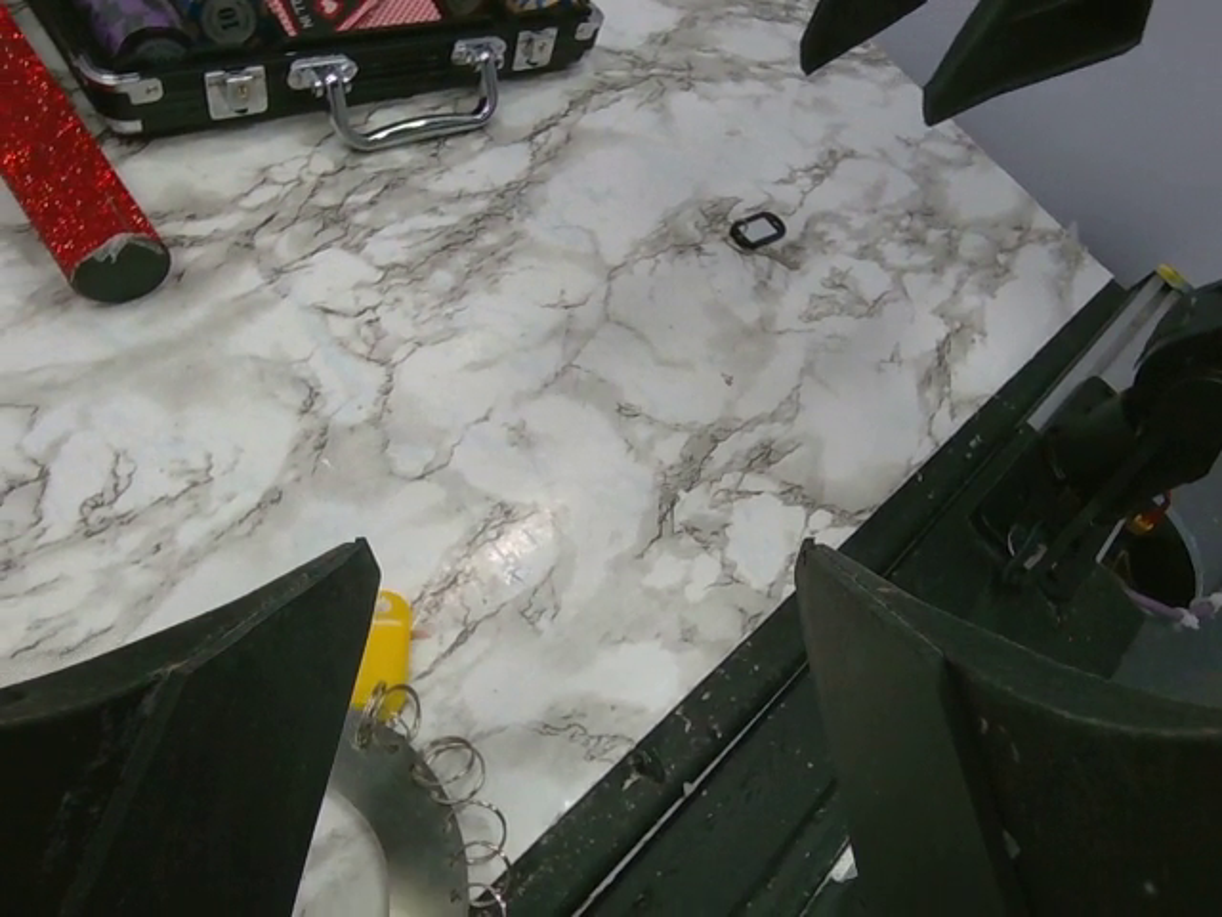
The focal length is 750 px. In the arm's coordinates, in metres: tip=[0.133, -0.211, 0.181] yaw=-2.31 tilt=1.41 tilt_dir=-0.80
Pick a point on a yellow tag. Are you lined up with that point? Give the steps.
Yellow tag: at (384, 663)
Going straight down, the gripper lands at: (451, 723)
Error right in the image ~ -0.027 m
Error up in the image ~ 0.018 m
Image right, in the arm's axes = (cos(yaw), sin(yaw)) = (cos(-2.31), sin(-2.31)) = (-0.674, -0.739)
Image up, in the arm's axes = (-sin(yaw), cos(yaw)) = (0.739, -0.674)
Move = error right * image right + error up * image up = -0.027 * (-0.674, -0.739) + 0.018 * (0.739, -0.674) = (0.032, 0.008) m
New position = tip + move = (0.133, -0.211) + (0.032, 0.008) = (0.165, -0.203) m
Length of the move = sqrt(0.032**2 + 0.008**2) = 0.033 m
Lined up (within 0.02 m)? 0.033 >= 0.02, so no
